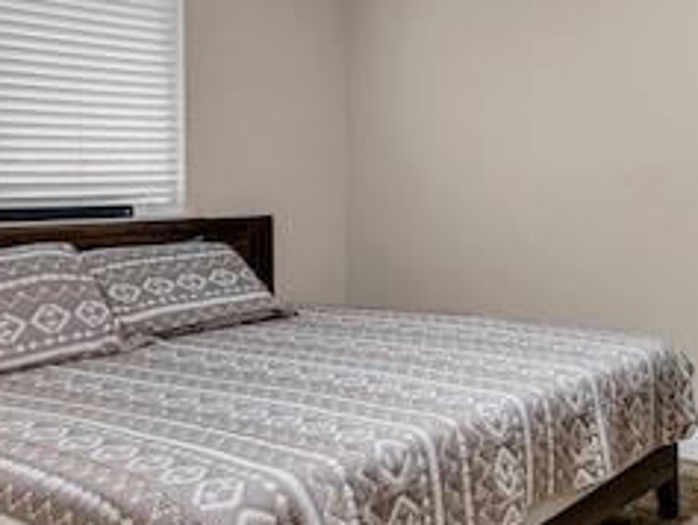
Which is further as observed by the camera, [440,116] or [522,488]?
[440,116]

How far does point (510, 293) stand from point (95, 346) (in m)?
1.84

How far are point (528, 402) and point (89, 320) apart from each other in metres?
1.53

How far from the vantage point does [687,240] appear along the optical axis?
376 centimetres

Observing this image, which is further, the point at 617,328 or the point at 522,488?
the point at 617,328

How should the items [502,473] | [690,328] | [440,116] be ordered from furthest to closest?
[440,116] > [690,328] > [502,473]

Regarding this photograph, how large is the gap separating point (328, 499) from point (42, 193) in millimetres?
2420

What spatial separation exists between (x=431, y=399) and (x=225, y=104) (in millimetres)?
2390

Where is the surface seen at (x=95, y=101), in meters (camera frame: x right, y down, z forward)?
(-0.93, -0.62, 4.12)

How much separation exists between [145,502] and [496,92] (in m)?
2.99

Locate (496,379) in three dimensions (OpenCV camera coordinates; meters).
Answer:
(0.40, 0.32, 2.65)

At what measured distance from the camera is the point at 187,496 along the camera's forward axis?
182 cm

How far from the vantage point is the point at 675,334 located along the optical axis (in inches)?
151

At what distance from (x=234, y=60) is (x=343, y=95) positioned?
657 mm

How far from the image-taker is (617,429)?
9.02ft

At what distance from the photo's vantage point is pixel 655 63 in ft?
12.5

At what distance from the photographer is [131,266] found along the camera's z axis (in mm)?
3744

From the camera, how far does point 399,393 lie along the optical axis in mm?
2517

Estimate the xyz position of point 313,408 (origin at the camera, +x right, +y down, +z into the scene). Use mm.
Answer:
(-71, 345, 2395)

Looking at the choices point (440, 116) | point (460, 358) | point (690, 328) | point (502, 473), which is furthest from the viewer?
point (440, 116)

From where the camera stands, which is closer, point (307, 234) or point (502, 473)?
point (502, 473)

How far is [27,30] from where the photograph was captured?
12.9 feet

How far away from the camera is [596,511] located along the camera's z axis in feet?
9.26
